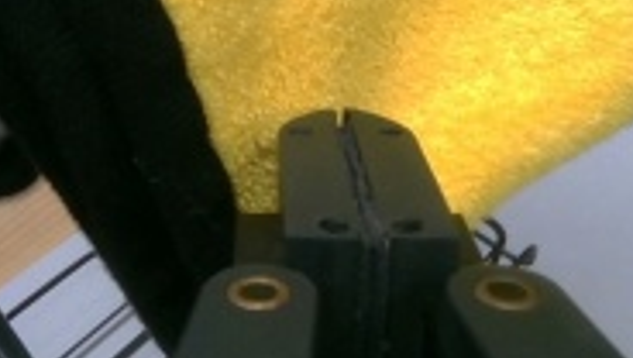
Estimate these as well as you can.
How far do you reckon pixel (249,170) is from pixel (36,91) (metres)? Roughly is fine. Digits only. 0.03
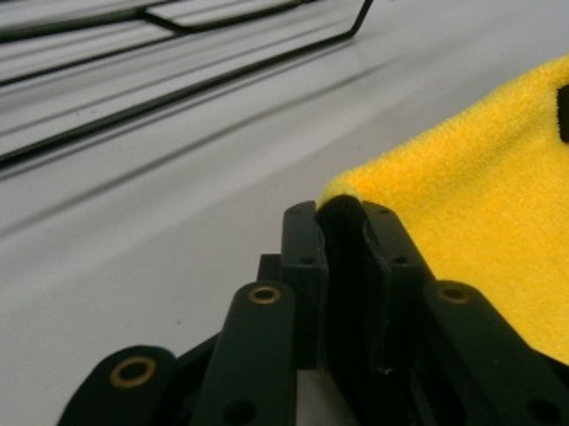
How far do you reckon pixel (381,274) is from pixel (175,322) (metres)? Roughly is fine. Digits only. 0.07
